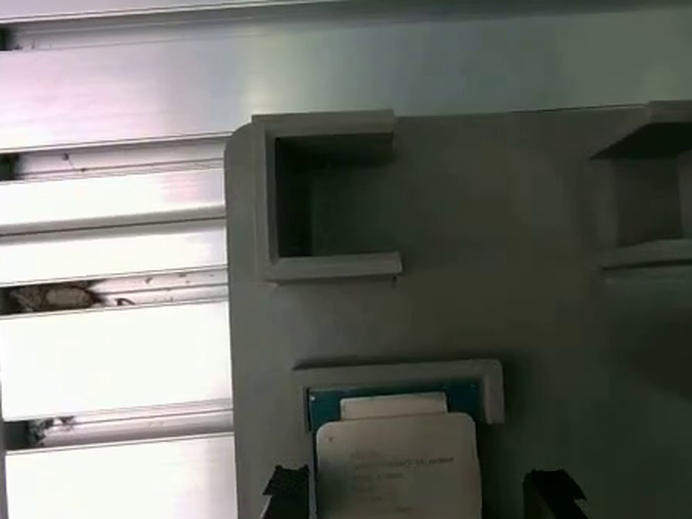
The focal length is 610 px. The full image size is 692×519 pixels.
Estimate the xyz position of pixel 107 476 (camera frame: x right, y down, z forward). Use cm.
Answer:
(-7.0, 6.4, 18.4)

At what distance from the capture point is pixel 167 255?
186 millimetres

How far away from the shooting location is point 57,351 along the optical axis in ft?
0.609

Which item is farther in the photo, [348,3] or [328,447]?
[348,3]

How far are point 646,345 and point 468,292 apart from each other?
0.055m

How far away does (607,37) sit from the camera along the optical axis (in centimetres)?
18.5

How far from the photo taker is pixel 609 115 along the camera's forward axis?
0.179 meters

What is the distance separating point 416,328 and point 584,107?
3.39 inches

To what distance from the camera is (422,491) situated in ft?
0.527

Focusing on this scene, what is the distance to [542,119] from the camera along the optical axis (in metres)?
0.179

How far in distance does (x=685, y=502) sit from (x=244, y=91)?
0.180 metres

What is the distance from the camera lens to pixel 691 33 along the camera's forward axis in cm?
18.4

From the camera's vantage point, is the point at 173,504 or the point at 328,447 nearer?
the point at 328,447

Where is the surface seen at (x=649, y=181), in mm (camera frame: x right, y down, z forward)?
(91, -23, 176)

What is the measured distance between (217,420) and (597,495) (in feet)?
0.374

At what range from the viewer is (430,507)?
16.1 centimetres

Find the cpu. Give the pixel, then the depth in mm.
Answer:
(397, 488), 161 mm
